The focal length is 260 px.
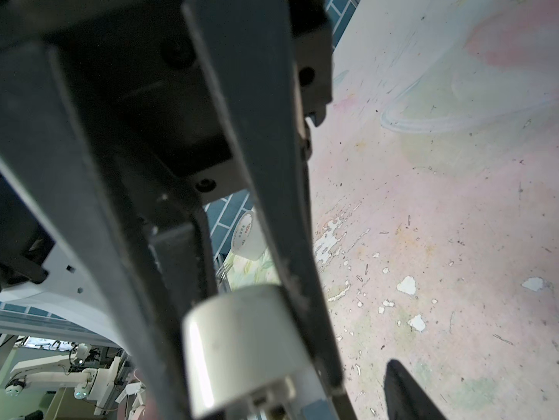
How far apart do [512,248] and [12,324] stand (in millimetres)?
910

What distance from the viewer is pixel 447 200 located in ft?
0.817

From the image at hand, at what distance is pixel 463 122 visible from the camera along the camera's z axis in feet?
0.883

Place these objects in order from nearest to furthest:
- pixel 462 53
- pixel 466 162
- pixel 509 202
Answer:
pixel 509 202
pixel 466 162
pixel 462 53

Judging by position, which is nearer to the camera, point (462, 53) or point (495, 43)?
point (495, 43)

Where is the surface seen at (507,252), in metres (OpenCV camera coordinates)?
(0.186, 0.032, 0.189)

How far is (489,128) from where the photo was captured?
243 millimetres

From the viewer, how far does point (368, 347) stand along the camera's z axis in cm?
25.9

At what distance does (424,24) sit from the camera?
0.392m

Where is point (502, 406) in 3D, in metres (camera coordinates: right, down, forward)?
(0.155, 0.128, 0.157)

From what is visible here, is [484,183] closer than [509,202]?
No

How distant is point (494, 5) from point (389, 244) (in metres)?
0.296

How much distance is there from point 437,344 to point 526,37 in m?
0.301

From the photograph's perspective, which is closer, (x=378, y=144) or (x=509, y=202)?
(x=509, y=202)

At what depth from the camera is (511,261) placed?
0.185 m

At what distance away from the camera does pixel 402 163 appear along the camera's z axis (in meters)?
0.321

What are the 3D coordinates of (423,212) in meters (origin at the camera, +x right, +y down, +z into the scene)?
(0.159, 0.003, 0.267)

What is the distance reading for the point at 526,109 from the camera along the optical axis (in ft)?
0.725

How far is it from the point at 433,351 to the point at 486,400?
0.153 ft

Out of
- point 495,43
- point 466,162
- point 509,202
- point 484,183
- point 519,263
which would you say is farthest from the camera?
point 495,43

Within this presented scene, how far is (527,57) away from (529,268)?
20.3cm

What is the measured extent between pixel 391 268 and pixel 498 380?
12.8 centimetres

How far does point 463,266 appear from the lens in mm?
213
